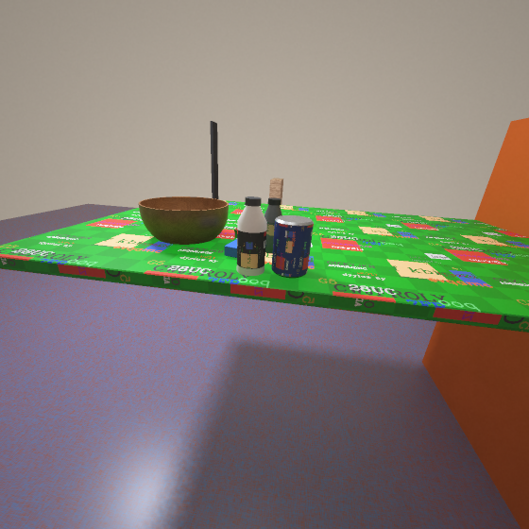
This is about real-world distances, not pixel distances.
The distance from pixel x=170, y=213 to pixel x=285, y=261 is 11.8 in.
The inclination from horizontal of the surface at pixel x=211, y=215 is 87°.
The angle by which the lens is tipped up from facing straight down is 68°.
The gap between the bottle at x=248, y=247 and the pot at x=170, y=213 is 5.9 in.
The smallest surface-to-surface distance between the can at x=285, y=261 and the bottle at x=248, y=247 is 0.6 in.
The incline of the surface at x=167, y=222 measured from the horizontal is 83°.
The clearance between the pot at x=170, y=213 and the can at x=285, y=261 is 7.7 in.
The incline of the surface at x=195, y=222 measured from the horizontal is 83°.
